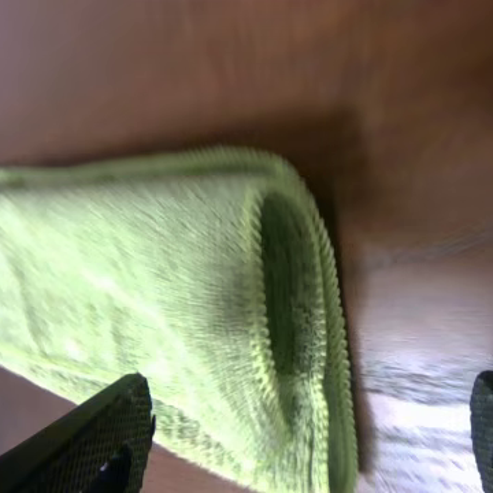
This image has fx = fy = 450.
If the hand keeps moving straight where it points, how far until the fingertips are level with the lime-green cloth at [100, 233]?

2.8 in

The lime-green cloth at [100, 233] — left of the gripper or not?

yes

